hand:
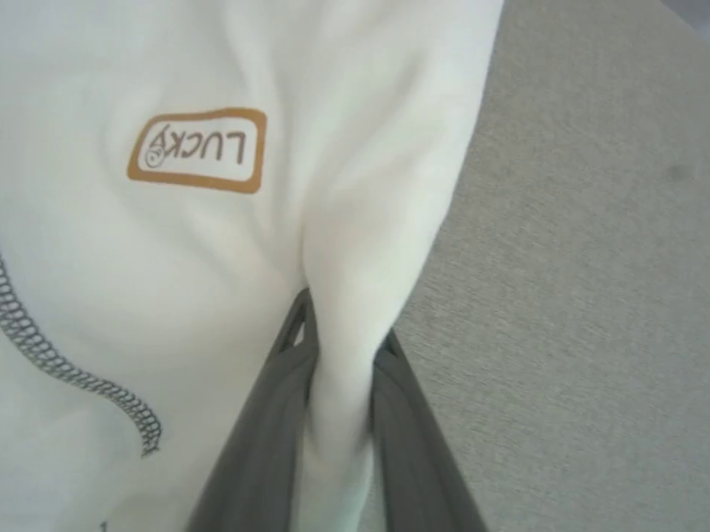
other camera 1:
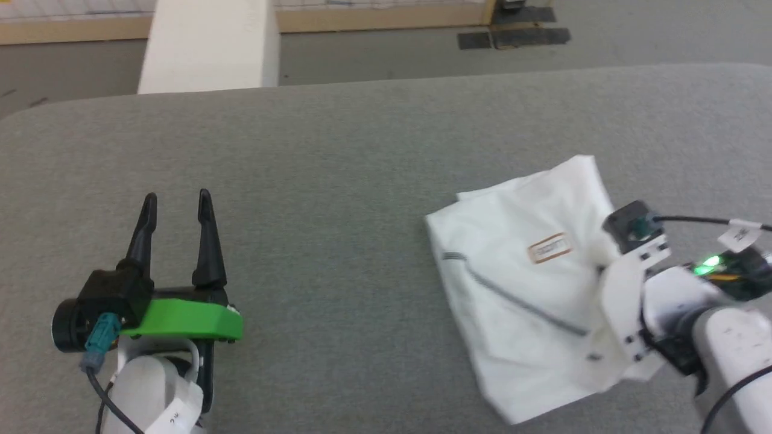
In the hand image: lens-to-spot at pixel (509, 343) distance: 14.6 centimeters
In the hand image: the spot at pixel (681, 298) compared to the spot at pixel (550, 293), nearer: The spot at pixel (550, 293)
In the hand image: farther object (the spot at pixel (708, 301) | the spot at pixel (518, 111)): The spot at pixel (708, 301)
